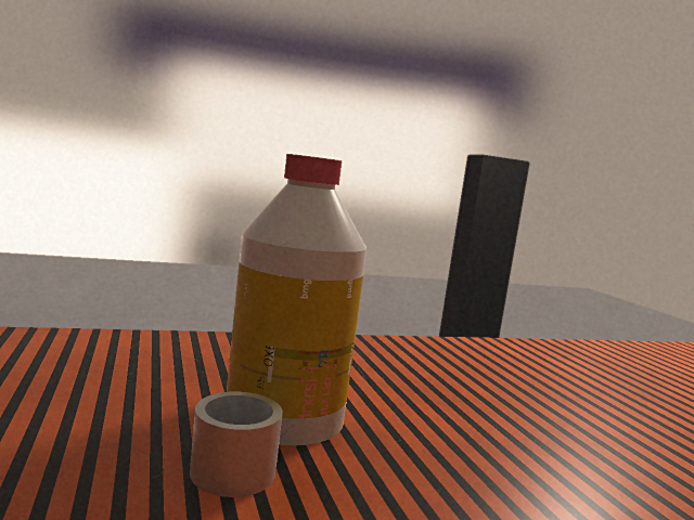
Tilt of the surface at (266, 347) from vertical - 0°
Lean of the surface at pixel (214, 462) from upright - 0°
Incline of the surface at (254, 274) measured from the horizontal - 89°
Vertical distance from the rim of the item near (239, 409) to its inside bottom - 0.029 metres
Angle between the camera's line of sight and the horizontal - 9°
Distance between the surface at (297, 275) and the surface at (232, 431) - 0.080 metres
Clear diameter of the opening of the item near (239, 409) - 0.031 metres
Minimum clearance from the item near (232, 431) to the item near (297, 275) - 0.013 metres
